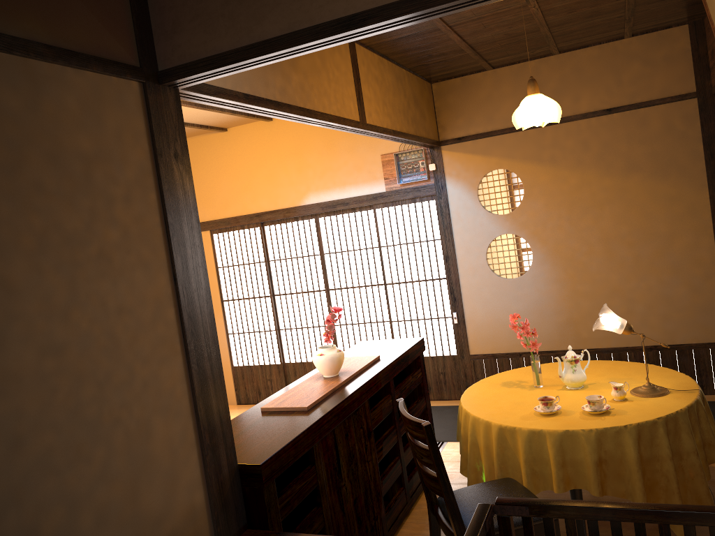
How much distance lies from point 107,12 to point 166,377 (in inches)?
49.4

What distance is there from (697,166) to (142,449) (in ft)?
15.7

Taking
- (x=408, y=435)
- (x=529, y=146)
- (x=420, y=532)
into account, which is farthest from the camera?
(x=529, y=146)

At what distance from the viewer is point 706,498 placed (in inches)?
119

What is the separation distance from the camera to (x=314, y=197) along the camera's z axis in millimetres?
6395

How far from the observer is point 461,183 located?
5.79 m

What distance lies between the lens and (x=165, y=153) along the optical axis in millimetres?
2245

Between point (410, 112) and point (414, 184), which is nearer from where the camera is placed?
point (410, 112)

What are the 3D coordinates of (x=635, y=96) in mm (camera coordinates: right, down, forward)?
(2317, -1278, 5153)

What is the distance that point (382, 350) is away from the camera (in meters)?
4.16

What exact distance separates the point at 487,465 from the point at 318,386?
1.00 m

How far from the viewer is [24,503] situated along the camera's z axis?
161 cm

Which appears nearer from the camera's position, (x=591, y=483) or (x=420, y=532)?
(x=591, y=483)

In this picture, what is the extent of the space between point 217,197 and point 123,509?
17.1 feet

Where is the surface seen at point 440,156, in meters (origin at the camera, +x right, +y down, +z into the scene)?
(0.79, -0.88, 5.83)

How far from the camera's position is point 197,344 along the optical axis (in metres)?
2.28

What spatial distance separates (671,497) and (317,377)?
6.19 ft

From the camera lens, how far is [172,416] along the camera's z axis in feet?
7.04

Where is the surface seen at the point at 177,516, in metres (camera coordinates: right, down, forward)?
(-0.61, 0.91, 2.11)

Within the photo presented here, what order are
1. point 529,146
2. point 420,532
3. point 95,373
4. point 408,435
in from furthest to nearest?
1. point 529,146
2. point 420,532
3. point 408,435
4. point 95,373

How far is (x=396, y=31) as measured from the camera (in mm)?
4051

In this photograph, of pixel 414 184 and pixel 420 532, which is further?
pixel 414 184

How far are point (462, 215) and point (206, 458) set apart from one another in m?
4.03
